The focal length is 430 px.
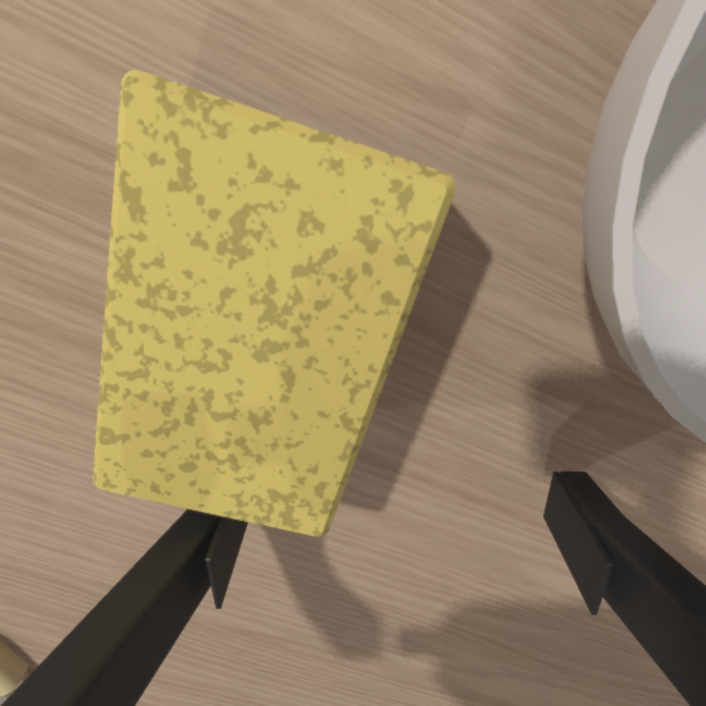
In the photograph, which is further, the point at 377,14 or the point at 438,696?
the point at 438,696

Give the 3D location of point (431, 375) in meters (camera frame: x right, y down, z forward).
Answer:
(0.023, 0.007, 0.129)

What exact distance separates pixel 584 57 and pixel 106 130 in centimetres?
11.1

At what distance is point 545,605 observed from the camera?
17.1cm

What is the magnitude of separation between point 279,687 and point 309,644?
0.108ft

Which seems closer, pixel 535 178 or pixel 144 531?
pixel 535 178

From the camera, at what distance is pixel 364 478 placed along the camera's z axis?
145mm

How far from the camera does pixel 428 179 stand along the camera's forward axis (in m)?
0.077

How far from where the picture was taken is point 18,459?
14.1cm

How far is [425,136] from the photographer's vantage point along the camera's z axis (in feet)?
0.339

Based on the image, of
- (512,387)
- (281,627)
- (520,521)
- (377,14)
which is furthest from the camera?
(281,627)

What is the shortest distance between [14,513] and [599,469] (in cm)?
20.0

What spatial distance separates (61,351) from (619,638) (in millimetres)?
234

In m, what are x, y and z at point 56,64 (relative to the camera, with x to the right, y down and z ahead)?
(-0.066, -0.064, 0.097)

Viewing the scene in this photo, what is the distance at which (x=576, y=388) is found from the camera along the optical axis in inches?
5.17

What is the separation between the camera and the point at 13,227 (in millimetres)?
112

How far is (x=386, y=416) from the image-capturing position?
13.5 cm
